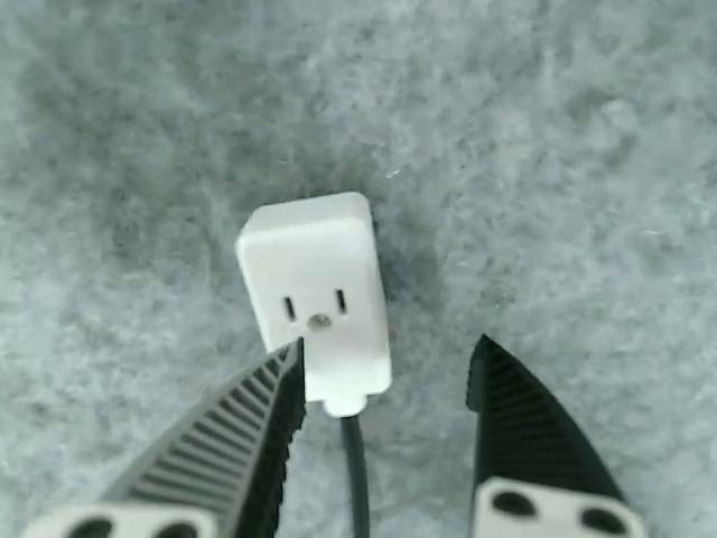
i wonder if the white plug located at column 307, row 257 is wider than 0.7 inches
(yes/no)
Yes
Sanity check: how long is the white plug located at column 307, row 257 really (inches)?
Approx. 2.3 inches
